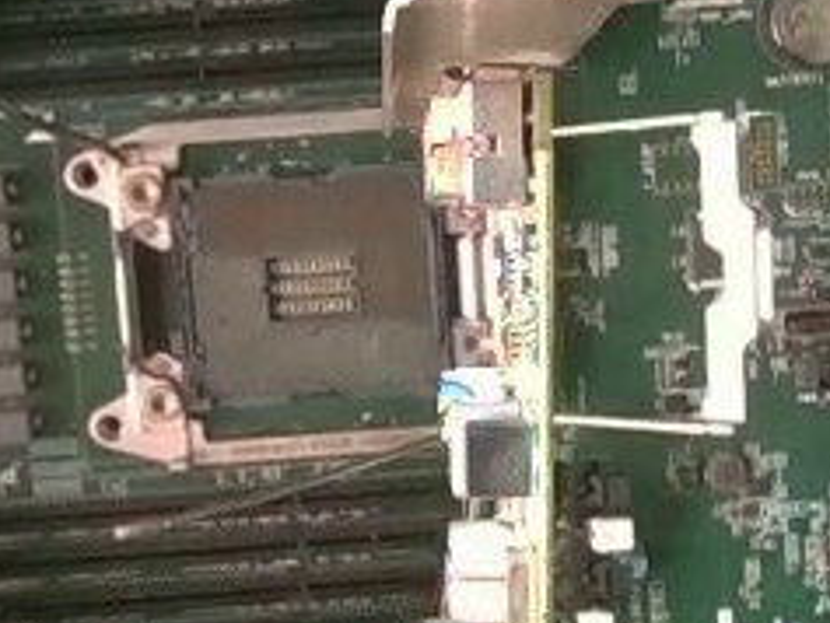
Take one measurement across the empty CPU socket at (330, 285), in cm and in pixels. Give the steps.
Actual size ≈ 7.1 cm
Endpoints: (125, 300), (447, 277)
Size in pixels = √((447 - 125)² + (300 - 277)²) = 323 px
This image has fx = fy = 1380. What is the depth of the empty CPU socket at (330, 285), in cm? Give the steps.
Distance = focal length · actual size / size in pixels = 1380 · 7.1 / 323 = 30.3 cm
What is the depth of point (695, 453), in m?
0.314
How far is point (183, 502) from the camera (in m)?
0.309
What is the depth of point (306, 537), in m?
0.310
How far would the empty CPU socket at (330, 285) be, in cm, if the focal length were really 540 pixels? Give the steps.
Distance = focal length · actual size / size in pixels = 540 · 7.1 / 323 = 11.9 cm
